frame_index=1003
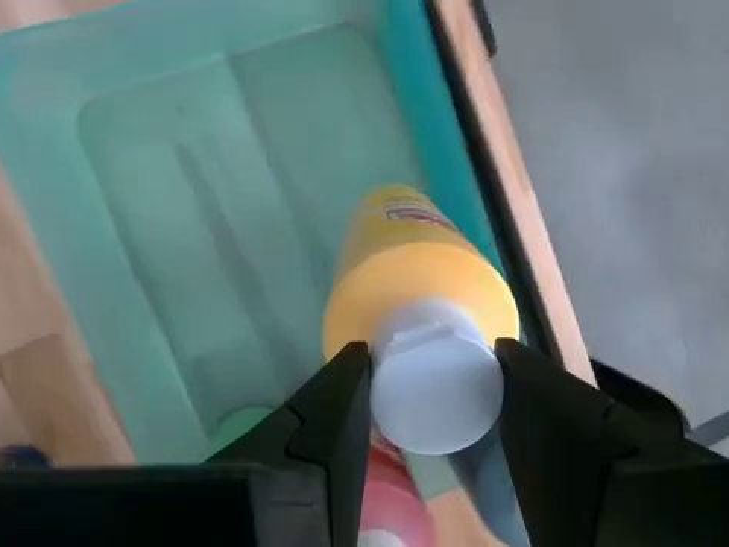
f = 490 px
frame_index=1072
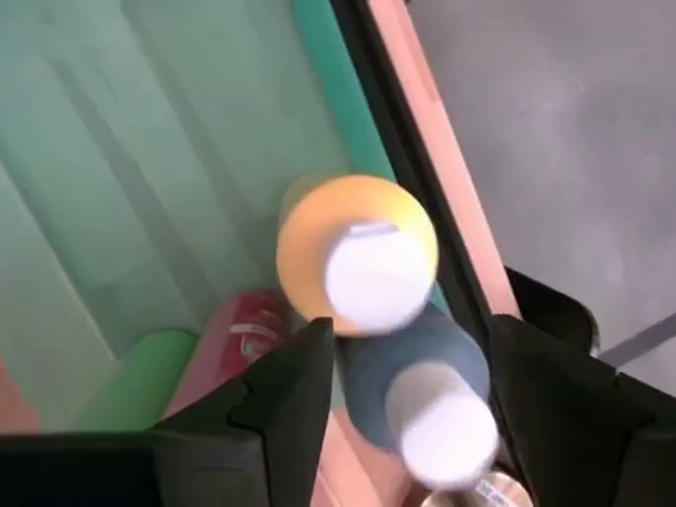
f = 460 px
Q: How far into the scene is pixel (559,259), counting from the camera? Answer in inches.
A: Maybe 48.0 inches.
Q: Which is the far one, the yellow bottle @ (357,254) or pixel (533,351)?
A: It would be the yellow bottle @ (357,254).
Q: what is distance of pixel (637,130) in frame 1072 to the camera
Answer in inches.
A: About 46.6 inches.
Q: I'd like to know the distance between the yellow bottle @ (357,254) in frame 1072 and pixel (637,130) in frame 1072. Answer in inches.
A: About 54.4 inches, straight-line.
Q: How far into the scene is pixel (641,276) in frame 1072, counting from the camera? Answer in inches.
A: Around 49.9 inches.
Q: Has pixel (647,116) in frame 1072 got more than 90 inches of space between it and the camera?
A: No
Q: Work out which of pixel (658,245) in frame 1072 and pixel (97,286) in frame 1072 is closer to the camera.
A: That would be pixel (97,286) in frame 1072.
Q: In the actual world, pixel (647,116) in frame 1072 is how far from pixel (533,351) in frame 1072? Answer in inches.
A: Roughly 56.2 inches in a straight line.
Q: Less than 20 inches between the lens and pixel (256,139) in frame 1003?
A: Yes
